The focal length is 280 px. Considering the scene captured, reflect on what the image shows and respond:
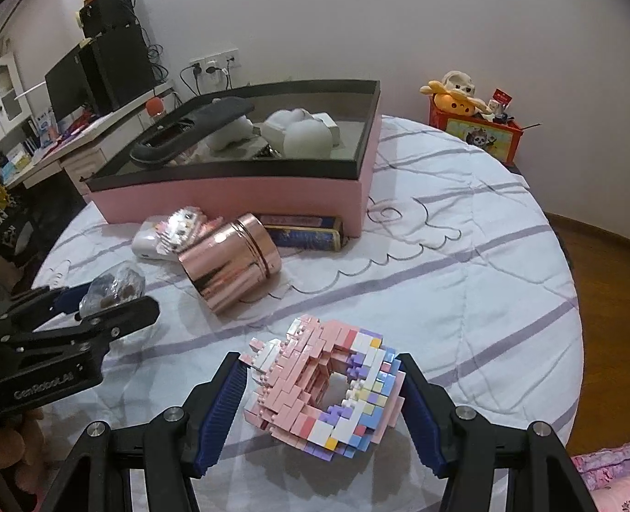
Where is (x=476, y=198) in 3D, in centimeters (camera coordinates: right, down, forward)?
(14.0, -5.4, 21.7)

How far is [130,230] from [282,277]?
0.182 metres

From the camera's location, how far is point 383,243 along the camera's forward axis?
0.191m

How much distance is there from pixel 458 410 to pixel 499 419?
0.070 meters

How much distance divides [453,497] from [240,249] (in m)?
0.146

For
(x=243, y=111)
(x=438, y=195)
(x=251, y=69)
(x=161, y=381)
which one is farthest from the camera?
(x=251, y=69)

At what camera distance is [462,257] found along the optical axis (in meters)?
0.176

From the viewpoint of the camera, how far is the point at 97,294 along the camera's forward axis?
0.138 m

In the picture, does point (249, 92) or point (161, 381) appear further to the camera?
point (249, 92)

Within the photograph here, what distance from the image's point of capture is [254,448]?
0.110 meters

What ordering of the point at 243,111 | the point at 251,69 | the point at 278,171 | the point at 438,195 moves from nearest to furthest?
1. the point at 278,171
2. the point at 438,195
3. the point at 243,111
4. the point at 251,69

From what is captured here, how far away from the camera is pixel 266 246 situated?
0.160 metres

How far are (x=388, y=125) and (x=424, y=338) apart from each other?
0.294m

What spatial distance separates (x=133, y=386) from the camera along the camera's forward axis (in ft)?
0.442

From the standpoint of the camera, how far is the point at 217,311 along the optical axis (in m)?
0.161

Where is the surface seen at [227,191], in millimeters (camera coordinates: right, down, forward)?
(-63, -48, 196)

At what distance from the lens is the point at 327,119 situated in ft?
0.970

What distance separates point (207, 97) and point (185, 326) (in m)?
0.369

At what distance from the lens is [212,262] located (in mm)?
151

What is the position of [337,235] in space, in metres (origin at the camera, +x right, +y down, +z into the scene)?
(0.014, -0.013, 0.184)

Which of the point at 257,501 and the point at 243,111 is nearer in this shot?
the point at 257,501

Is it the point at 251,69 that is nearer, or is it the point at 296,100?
the point at 296,100

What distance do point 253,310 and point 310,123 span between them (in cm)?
16.4
